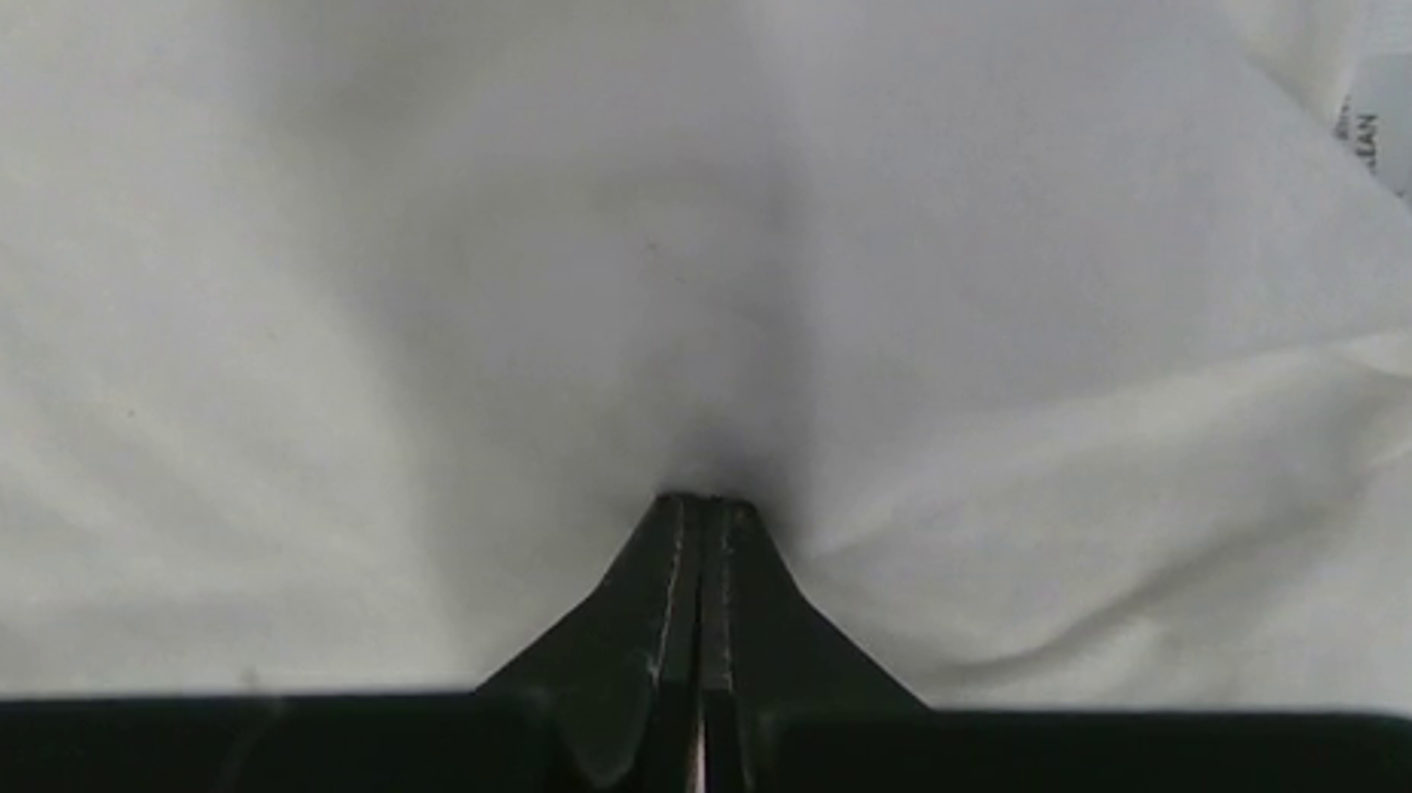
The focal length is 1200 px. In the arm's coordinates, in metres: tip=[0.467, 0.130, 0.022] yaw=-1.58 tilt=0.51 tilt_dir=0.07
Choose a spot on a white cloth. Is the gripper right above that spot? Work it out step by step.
White cloth: at (370, 117)
Spot straight below the gripper: (701, 521)
Gap right in the image: about -0.033 m
Gap up in the image: about 0.051 m
Image right, in the arm's axes = (cos(yaw), sin(yaw)) = (cos(-1.58), sin(-1.58)) = (-0.009, -1.000)
Image up, in the arm's axes = (-sin(yaw), cos(yaw)) = (1.000, -0.009)
Move = gap right * image right + gap up * image up = -0.033 * (-0.009, -1.000) + 0.051 * (1.000, -0.009) = (0.051, 0.033) m
New position = tip + move = (0.467, 0.130) + (0.051, 0.033) = (0.518, 0.163) m
Distance to move = sqrt(0.051^2 + 0.033^2) = 0.061 m
Lined up (within 0.02 m)? 0.061 >= 0.02, so no
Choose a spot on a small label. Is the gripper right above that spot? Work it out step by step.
Small label: at (1373, 126)
Spot straight below the gripper: (701, 521)
Gap right in the image: about 0.071 m
Gap up in the image: about 0.051 m
Image right, in the arm's axes = (cos(yaw), sin(yaw)) = (cos(-1.58), sin(-1.58)) = (-0.009, -1.000)
Image up, in the arm's axes = (-sin(yaw), cos(yaw)) = (1.000, -0.009)
Move = gap right * image right + gap up * image up = 0.071 * (-0.009, -1.000) + 0.051 * (1.000, -0.009) = (0.050, -0.071) m
New position = tip + move = (0.467, 0.130) + (0.050, -0.071) = (0.517, 0.059) m
Distance to move = sqrt(0.050^2 + (-0.071)^2) = 0.087 m
Lined up (within 0.02 m)? 0.087 >= 0.02, so no
